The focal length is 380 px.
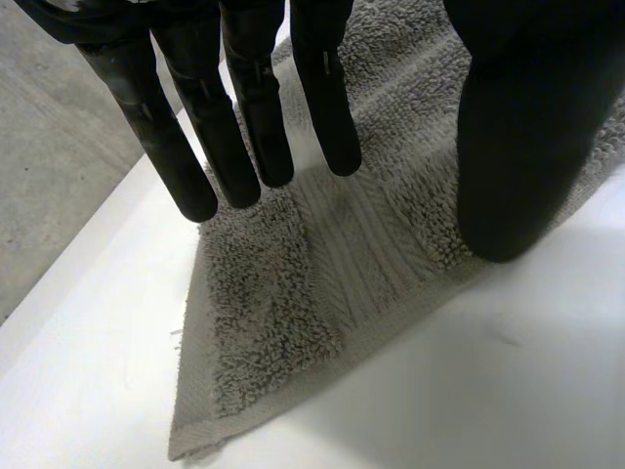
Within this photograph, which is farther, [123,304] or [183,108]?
[183,108]

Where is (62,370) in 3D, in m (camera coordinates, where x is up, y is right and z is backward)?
(-0.098, -0.184, -0.279)

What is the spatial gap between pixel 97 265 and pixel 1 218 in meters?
0.167

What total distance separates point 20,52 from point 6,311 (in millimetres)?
301

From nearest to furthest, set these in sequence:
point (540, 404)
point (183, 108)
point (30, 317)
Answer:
point (540, 404), point (30, 317), point (183, 108)

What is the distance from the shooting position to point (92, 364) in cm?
26.4

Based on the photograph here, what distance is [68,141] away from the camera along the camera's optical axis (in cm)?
47.9

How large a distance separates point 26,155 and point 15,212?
68 mm

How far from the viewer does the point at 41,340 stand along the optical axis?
329mm

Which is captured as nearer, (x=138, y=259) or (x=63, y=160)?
(x=138, y=259)

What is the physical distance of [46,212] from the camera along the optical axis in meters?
0.462

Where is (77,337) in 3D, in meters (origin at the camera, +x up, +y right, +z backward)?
(-0.078, -0.185, -0.298)

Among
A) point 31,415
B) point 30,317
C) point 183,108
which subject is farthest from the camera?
point 183,108

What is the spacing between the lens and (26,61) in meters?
0.448

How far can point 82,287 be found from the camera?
354 millimetres

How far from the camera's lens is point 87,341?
0.947ft

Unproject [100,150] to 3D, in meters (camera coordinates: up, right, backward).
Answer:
(0.115, -0.283, -0.504)

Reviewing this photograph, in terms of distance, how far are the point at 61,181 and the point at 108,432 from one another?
37.1 centimetres

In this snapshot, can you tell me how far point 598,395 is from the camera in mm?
123

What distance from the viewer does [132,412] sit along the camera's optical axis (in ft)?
0.711

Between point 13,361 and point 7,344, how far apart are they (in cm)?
5.1

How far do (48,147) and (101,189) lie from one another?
7.5cm

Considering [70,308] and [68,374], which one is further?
[70,308]
